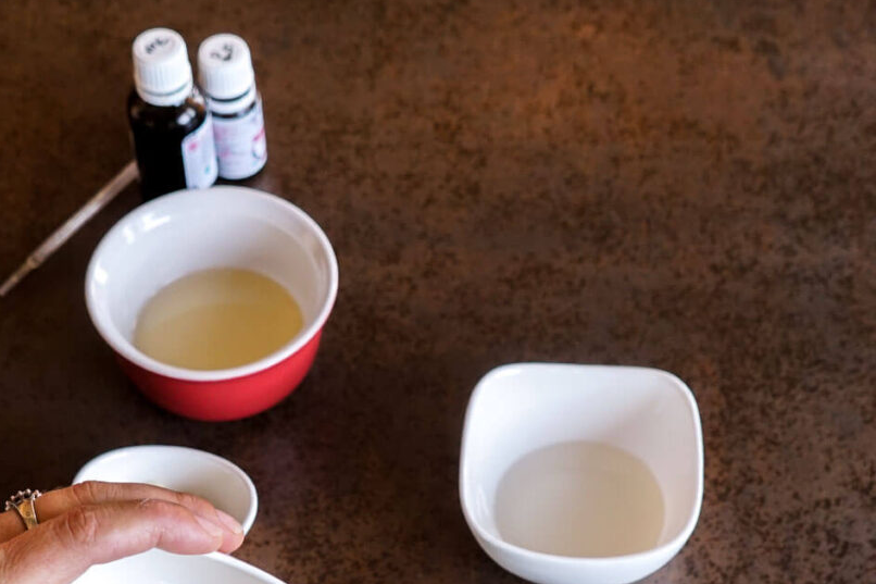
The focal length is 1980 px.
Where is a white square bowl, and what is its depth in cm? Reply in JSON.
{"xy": [582, 417], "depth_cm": 74.7}
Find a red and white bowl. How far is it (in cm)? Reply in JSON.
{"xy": [198, 249], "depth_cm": 78.2}
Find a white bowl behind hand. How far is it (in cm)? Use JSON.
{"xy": [180, 476], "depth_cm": 73.4}
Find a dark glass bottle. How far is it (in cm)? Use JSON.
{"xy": [170, 119], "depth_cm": 78.2}
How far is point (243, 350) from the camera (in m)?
0.765
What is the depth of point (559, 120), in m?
0.860
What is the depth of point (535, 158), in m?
0.848
